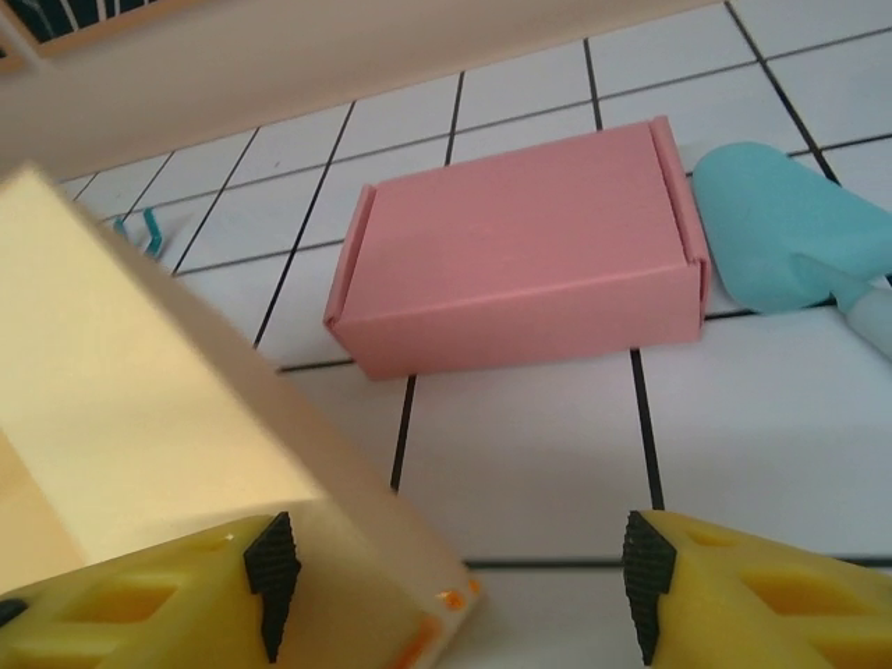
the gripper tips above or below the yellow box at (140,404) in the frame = below
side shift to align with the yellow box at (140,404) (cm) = left 6.7
